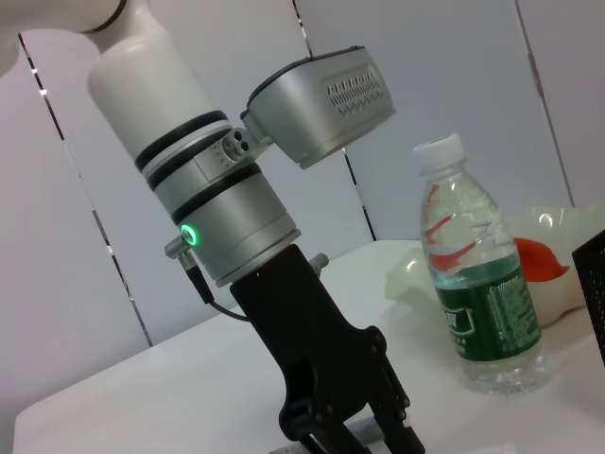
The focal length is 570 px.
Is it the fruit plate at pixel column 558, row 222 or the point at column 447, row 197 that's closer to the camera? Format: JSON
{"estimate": "point at column 447, row 197"}
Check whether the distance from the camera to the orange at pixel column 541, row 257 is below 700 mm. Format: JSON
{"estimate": true}
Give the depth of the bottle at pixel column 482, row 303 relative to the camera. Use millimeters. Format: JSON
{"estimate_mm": 376}
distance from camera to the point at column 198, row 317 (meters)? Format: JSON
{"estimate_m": 0.875}
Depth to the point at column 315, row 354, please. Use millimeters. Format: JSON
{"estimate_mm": 301}
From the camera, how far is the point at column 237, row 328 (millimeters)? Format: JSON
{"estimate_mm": 761}
